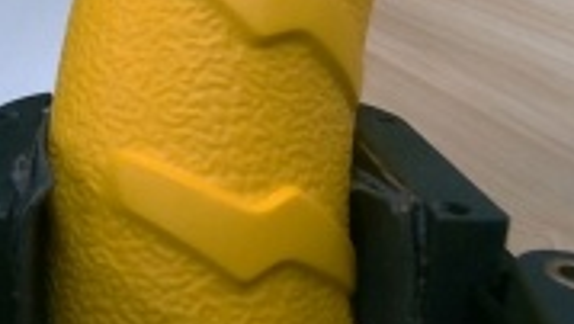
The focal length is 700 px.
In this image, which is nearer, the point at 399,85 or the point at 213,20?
the point at 213,20

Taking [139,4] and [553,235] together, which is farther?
[553,235]

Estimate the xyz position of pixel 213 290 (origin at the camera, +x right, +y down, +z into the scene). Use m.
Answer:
(-0.008, 0.014, 0.075)

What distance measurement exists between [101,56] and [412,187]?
3.8cm

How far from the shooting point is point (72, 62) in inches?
3.16

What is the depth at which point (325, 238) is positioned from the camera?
8.1 cm

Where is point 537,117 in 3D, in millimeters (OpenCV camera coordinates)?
(123, -24, 388)

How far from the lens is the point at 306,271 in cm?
8.0

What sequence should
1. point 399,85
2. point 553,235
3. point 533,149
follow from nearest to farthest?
1. point 553,235
2. point 533,149
3. point 399,85

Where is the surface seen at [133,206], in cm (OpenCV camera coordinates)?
(-1.6, 0.5, 7.4)

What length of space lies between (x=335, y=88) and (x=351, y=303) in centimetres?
2.6

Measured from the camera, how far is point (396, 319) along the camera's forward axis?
0.272 feet

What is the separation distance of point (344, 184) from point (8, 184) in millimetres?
39

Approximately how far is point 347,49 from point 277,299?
0.03m

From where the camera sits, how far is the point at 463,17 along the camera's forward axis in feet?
1.47

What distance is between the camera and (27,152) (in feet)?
0.27

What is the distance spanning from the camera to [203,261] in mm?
75

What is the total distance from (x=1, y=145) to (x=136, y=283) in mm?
26

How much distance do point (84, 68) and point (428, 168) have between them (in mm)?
42

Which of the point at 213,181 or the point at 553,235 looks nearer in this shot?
the point at 213,181

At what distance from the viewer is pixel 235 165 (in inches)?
2.98

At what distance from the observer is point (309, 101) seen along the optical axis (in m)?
0.08

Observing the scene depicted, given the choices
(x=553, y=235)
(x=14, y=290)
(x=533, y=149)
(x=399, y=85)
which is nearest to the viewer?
(x=14, y=290)
